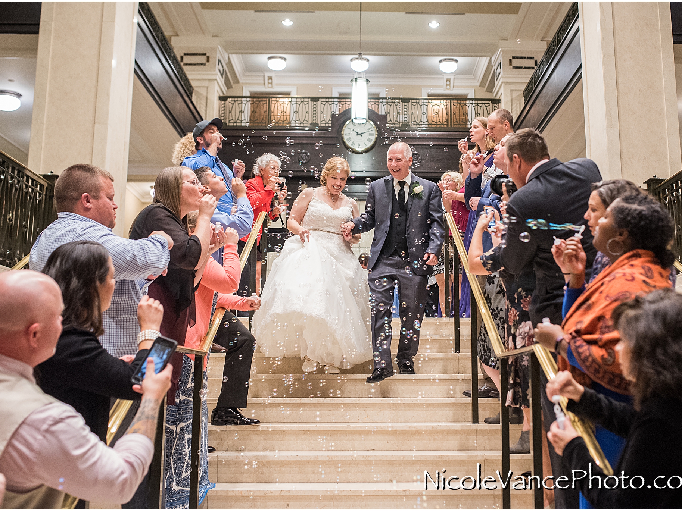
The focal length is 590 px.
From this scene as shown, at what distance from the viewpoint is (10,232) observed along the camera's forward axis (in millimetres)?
5281

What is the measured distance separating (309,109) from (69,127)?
7917 millimetres

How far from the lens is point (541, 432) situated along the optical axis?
236 centimetres

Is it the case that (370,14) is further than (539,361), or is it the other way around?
(370,14)

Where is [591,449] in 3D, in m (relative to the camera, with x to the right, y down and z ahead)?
(0.73, 0.56, 1.71)

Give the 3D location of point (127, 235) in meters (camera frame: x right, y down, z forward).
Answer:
(-5.15, -0.47, 14.26)

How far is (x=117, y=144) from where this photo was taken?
263 inches

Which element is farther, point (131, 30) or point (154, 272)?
point (131, 30)

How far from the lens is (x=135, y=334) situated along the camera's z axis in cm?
240

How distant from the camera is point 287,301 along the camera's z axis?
4414mm

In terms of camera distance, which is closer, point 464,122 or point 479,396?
point 479,396

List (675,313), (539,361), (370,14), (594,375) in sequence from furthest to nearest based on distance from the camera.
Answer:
(370,14), (539,361), (594,375), (675,313)

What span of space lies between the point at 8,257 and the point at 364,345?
3261 mm

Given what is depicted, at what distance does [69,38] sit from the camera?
21.6 feet

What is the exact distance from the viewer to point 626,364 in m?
1.54

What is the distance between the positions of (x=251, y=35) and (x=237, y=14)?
0.69 m

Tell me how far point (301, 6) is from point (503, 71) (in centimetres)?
420

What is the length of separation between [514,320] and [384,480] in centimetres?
117

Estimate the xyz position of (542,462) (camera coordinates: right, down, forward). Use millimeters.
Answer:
(799, 822, 2333)

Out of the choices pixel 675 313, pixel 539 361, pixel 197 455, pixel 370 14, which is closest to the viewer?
pixel 675 313

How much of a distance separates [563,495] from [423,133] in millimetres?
10613

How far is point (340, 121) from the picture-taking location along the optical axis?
1196 centimetres

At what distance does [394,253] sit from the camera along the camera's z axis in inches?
187
